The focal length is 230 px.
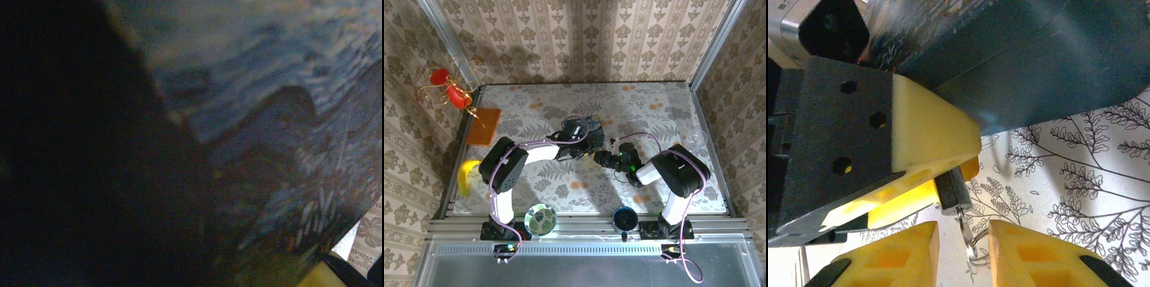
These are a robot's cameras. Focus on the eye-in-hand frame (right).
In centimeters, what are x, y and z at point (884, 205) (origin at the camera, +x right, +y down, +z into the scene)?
(-3.5, 2.8, 10.6)

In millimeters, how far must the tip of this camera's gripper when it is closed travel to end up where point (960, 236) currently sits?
59

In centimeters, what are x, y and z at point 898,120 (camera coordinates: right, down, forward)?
(-2.0, -0.7, 7.4)

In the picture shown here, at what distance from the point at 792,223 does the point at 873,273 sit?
2.8 centimetres

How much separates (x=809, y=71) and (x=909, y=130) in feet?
0.131

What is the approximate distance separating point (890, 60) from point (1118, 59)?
0.082 meters

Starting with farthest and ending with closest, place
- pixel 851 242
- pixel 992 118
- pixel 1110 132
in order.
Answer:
pixel 851 242
pixel 992 118
pixel 1110 132

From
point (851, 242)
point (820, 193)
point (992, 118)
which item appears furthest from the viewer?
point (851, 242)

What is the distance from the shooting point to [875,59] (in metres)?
0.119

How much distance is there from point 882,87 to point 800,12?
0.067 m

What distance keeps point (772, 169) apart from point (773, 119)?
0.018 m

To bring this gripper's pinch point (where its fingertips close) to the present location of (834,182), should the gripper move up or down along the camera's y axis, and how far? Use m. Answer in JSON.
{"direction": "up", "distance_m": 0.024}

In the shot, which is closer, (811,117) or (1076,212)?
(811,117)

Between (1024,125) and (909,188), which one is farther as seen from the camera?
(1024,125)

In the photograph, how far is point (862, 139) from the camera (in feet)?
0.233

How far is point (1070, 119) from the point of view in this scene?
109mm

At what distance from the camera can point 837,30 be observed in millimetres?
125

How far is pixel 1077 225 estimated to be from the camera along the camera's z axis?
0.095 meters

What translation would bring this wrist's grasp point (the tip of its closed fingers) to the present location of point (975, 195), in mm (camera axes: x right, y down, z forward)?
(8, -3, 52)

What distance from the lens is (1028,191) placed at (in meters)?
0.117

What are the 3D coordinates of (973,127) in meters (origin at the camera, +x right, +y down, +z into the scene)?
(0.005, -0.006, 0.096)

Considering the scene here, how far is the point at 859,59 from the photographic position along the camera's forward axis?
0.149m

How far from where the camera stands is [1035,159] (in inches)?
4.68

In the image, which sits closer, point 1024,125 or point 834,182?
point 834,182

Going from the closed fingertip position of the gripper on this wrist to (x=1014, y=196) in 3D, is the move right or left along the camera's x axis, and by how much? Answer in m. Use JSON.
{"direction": "right", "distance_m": 0.027}

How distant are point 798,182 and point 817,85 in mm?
32

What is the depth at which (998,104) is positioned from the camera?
0.100 m
